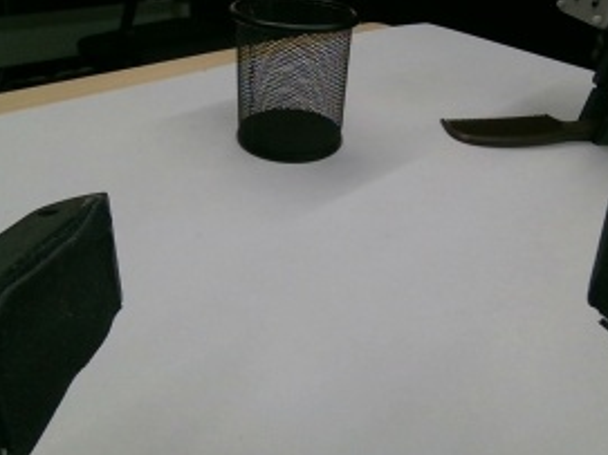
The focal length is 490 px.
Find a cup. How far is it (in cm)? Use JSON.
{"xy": [295, 28], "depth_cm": 29.8}
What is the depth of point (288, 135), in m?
0.347
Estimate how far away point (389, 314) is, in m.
0.244
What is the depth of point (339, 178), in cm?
34.8
